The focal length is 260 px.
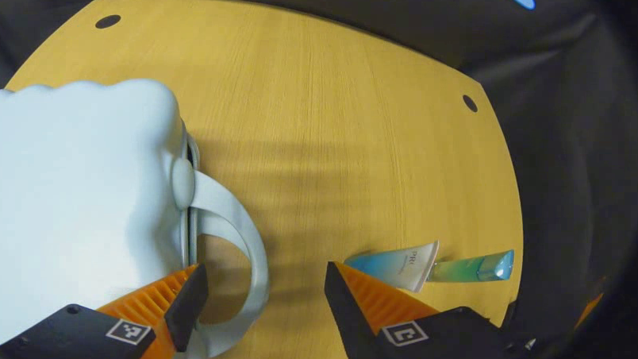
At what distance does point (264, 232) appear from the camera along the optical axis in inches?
10.09

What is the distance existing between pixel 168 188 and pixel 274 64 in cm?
29.4

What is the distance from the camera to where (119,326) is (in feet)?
0.182

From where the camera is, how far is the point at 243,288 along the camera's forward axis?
0.719 feet

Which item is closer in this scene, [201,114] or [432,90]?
[201,114]

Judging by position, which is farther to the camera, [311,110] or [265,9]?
[265,9]

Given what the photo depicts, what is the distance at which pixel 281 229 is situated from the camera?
0.264 m

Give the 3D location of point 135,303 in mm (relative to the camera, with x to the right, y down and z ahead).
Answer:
(-79, 67, 80)

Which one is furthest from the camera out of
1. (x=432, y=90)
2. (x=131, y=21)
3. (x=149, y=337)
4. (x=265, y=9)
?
(x=432, y=90)

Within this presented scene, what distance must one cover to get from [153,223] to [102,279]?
0.051m

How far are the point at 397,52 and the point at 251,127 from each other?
15.83 inches

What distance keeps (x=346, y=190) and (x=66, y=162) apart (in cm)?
28.3

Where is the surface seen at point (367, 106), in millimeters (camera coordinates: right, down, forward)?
(79, -127, 375)

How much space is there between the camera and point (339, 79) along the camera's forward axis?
374mm

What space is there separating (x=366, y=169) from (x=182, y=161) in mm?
243

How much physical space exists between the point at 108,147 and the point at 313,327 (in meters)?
0.274

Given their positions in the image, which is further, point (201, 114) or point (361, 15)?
point (361, 15)

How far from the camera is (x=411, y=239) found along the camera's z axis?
1.065ft

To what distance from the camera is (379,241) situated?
30.4cm

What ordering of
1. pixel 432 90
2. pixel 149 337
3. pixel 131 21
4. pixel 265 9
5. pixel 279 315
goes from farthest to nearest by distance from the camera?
1. pixel 432 90
2. pixel 265 9
3. pixel 131 21
4. pixel 279 315
5. pixel 149 337

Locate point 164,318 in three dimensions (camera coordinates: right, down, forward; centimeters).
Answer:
(-6.0, 6.8, 7.6)

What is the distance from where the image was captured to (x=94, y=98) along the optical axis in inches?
4.32

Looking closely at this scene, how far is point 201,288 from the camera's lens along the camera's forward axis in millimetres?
126
